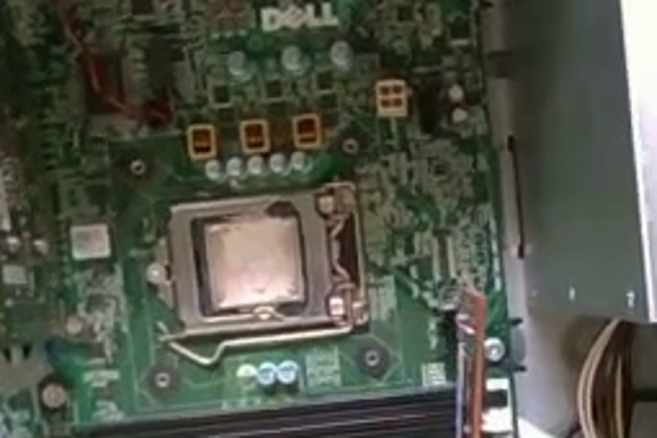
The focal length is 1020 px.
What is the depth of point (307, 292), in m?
0.359
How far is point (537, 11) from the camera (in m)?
0.306
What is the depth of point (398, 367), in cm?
36.7
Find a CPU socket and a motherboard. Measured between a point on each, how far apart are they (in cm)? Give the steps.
CPU socket: pixel (266, 261), depth ≈ 35.7 cm
Motherboard: pixel (153, 215), depth ≈ 36.0 cm
Difference across the image ≈ 4.4 cm
Depth difference = 36.0 - 35.7 = 0.3 cm
Total distance = √(difference across the image² + depth difference²) = √(4.4² + 0.3²) = 4.4 cm
